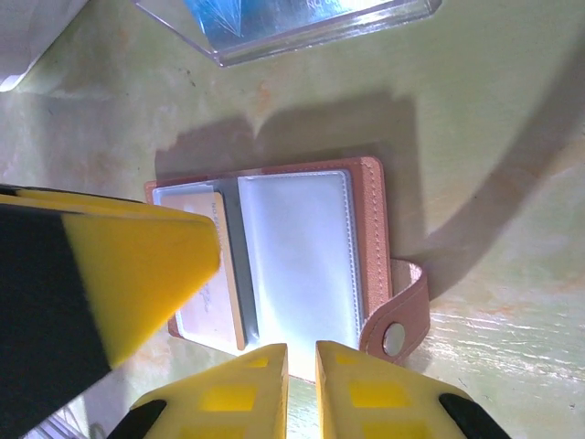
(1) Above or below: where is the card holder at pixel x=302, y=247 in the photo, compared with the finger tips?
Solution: Above.
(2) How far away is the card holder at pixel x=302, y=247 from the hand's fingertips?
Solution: About 6.4 centimeters.
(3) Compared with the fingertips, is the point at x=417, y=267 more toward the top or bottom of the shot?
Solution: Top.
